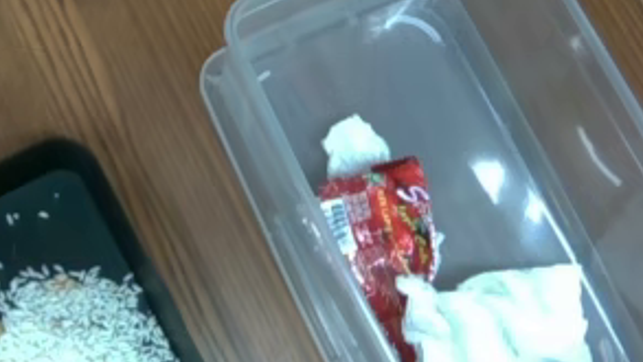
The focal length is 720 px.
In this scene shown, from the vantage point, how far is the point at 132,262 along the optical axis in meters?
0.415

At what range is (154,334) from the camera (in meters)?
0.410

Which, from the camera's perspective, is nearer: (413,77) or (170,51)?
(170,51)

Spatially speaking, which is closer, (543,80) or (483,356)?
(483,356)

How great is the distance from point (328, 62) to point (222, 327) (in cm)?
18.5

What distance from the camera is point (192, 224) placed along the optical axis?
0.431 m

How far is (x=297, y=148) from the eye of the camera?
0.459 meters

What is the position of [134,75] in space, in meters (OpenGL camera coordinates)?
(-0.118, 0.067, -0.437)

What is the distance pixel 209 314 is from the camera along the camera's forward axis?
0.424 meters

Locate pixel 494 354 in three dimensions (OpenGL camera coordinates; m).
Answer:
(0.096, -0.099, -0.435)

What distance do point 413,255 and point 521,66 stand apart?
15.1cm

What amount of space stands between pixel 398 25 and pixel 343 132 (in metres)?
0.091

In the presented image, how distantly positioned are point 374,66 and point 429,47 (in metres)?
0.043

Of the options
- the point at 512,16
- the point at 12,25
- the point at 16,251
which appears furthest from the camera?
the point at 512,16

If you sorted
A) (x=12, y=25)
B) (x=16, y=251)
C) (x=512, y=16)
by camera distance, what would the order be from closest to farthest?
(x=16, y=251), (x=12, y=25), (x=512, y=16)

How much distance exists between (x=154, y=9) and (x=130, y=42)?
0.092 ft

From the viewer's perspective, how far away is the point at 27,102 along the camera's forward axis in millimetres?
413

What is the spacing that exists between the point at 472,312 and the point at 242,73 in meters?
0.193

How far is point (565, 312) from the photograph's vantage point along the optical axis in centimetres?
47.9

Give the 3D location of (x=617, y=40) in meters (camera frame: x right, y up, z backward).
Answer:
(0.208, 0.101, -0.552)

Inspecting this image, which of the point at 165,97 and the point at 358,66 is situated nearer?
the point at 165,97

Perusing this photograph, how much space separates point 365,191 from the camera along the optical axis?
417mm

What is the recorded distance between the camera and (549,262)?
498 mm
